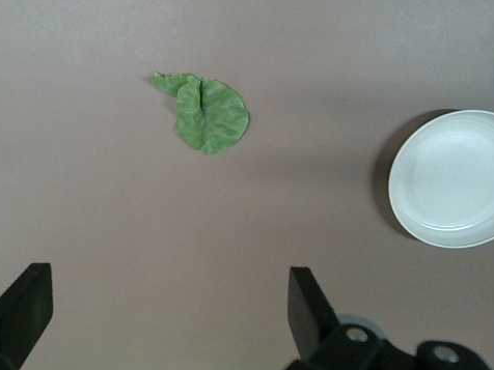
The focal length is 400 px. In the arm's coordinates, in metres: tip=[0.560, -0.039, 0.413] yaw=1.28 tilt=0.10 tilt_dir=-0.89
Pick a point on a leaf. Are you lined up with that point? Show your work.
Leaf: pixel (212, 114)
Where the gripper would land: (205, 129)
Offset right in the picture ≈ 0.009 m
Offset up in the picture ≈ 0.022 m
Picture right, in the arm's axes = (cos(yaw), sin(yaw)) = (cos(1.28), sin(1.28)) = (0.287, 0.958)
Picture up, in the arm's axes = (-sin(yaw), cos(yaw)) = (-0.958, 0.287)
Move = offset right · picture right + offset up · picture up = 0.009 · (0.287, 0.958) + 0.022 · (-0.958, 0.287) = (-0.018, 0.015) m
Goal = tip + move = (0.560, -0.039) + (-0.018, 0.015) = (0.542, -0.024) m
Distance to move = √((-0.018)² + 0.015²) = 0.023 m
Lined up (within 0.02 m)? 0.023 ≥ 0.02, so no
